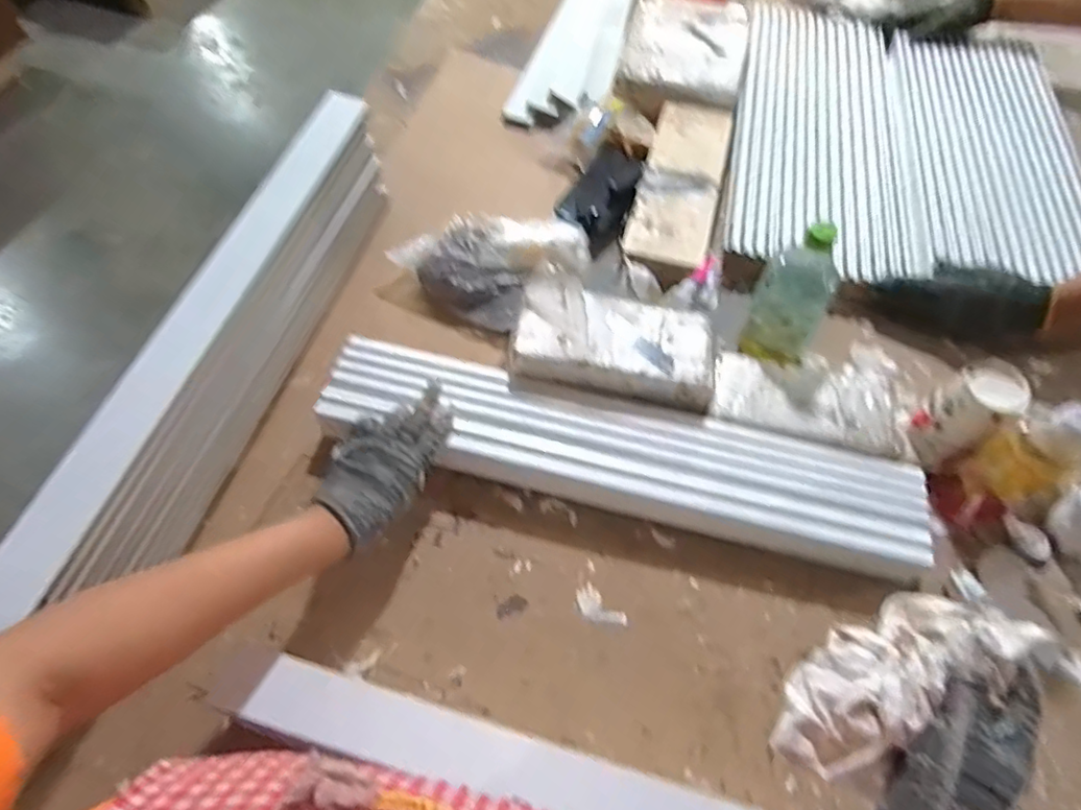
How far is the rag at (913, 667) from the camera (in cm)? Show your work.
Edges: (773, 751), (1003, 614)
True span ≈ 17.8 cm
Span in pixels = √((1003 - 773)² + (751 - 614)²) = 268 px
Focal length ≈ 620 px
Distance = focal length × true span / span in pixels = 620 × 17.8 / 268 = 41.2 cm
